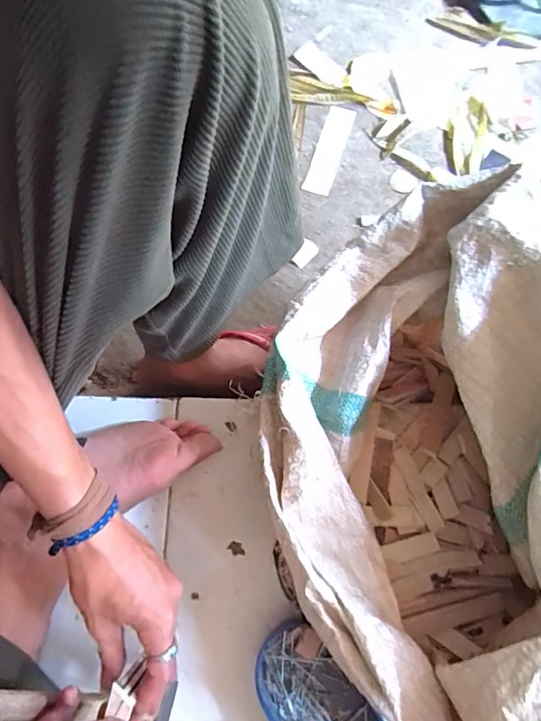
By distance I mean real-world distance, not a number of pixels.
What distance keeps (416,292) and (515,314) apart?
8.4cm

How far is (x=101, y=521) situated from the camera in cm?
35.3

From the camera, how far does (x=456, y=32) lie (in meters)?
0.88

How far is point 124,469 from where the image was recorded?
1.499ft

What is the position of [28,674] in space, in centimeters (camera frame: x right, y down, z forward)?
(-21.4, 27.6, 42.3)

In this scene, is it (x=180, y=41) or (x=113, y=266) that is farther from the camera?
(x=113, y=266)

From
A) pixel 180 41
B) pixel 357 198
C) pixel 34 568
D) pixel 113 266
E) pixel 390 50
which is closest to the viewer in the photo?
pixel 180 41

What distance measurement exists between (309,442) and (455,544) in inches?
7.77

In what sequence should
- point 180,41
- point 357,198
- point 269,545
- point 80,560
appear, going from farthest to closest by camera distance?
1. point 357,198
2. point 269,545
3. point 80,560
4. point 180,41

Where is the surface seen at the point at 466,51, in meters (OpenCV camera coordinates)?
(0.357, -0.564, 0.869)

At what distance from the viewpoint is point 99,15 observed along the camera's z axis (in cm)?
19.0

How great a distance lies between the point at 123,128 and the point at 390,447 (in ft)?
1.29

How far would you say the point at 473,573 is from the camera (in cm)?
46.8

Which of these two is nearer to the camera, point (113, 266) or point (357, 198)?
point (113, 266)

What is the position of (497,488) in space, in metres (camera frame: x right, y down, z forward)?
(0.183, 0.103, 0.397)

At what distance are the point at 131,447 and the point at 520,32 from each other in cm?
97.9

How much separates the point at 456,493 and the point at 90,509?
35.4 centimetres

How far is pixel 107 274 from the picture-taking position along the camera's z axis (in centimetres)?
27.9

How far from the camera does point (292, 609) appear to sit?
1.562 ft

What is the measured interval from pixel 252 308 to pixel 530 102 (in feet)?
2.04

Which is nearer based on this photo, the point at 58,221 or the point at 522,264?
the point at 58,221

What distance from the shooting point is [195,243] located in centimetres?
32.8

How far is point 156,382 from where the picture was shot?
2.175ft
